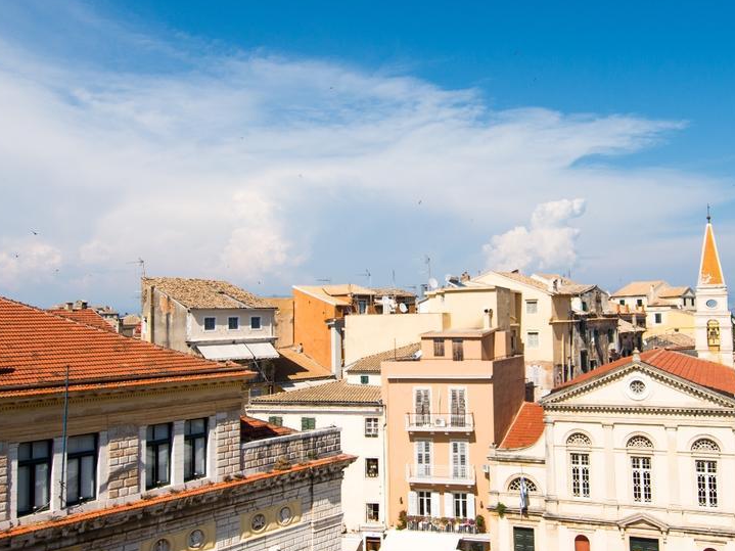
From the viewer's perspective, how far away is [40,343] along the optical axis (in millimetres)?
18608

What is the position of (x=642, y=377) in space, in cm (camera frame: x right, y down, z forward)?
(1194, 447, 3107)

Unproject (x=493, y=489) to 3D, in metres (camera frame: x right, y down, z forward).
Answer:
(5.89, 9.99, 33.92)

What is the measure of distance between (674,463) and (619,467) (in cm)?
229

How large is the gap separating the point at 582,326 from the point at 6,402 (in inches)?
1952

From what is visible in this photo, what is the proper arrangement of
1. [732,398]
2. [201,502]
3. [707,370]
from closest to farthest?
[201,502] < [732,398] < [707,370]

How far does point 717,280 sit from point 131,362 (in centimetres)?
4208

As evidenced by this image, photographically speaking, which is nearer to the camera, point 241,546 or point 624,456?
point 241,546

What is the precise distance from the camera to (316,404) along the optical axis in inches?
1531

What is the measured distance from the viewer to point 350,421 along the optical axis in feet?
125

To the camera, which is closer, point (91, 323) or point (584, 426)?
point (91, 323)

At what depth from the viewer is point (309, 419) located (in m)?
38.9

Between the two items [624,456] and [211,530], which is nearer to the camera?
[211,530]

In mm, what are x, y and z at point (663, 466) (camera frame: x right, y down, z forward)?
(12747, 8247, 30685)

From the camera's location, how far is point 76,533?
1667 centimetres

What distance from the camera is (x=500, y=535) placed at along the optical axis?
3354cm

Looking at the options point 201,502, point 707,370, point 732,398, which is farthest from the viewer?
point 707,370

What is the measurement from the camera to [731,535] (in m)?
29.2

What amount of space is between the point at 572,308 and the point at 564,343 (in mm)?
5458

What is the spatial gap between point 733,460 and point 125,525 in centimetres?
2396

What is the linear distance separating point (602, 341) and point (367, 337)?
26979 mm

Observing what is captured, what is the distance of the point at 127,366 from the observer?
740 inches

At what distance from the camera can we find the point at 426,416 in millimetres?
36000
